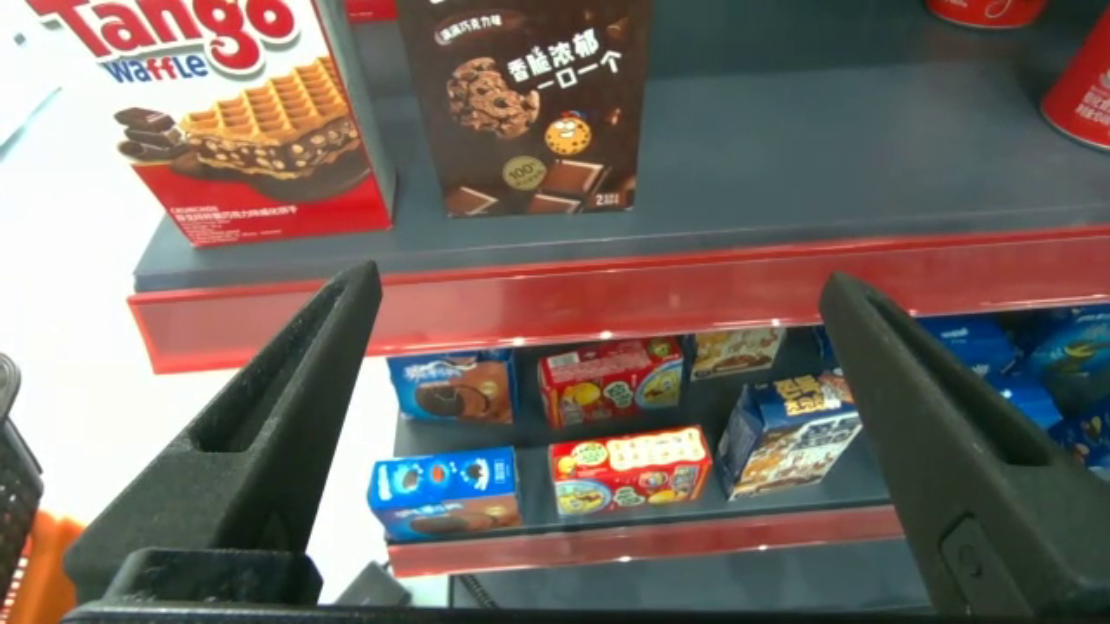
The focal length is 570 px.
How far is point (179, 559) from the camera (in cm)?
6.3
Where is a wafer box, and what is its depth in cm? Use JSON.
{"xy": [245, 139], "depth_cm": 20.7}
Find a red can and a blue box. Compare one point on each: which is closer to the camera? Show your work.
Red can: at (1077, 101), depth: about 25.2 cm
Blue box: at (441, 494), depth: about 47.0 cm
Compare the depths: 25.2 < 47.0
Closer to the camera: red can
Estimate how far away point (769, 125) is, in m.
0.278
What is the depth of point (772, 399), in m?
0.444
